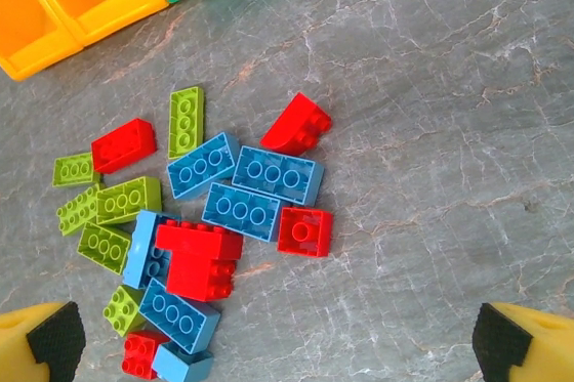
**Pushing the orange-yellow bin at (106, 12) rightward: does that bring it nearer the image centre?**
Yes.

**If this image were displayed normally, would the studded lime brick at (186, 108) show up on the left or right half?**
Left.

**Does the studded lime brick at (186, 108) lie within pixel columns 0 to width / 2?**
Yes.

